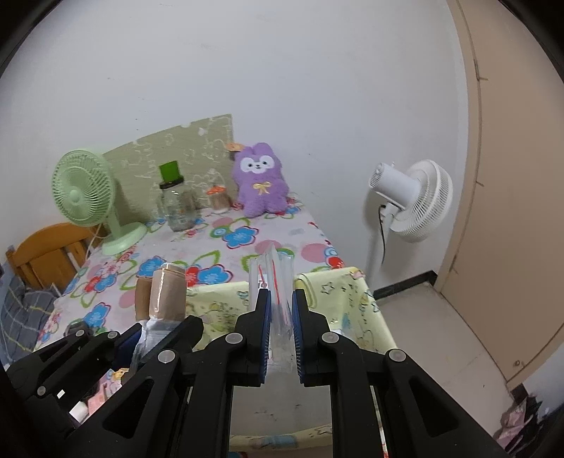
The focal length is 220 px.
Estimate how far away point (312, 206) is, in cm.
75.2
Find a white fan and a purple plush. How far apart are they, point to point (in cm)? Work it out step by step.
White fan: at (418, 196), depth ≈ 56.0 cm
Purple plush: at (257, 169), depth ≈ 55.2 cm
Offset across the image ≈ 48.7 cm
Depth offset = 56.0 - 55.2 = 0.8 cm
Distance = sqrt(offset across the image^2 + depth offset^2) = sqrt(48.7^2 + 0.8^2) = 48.7 cm
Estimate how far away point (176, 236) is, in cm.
53.4
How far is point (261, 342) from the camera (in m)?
0.077
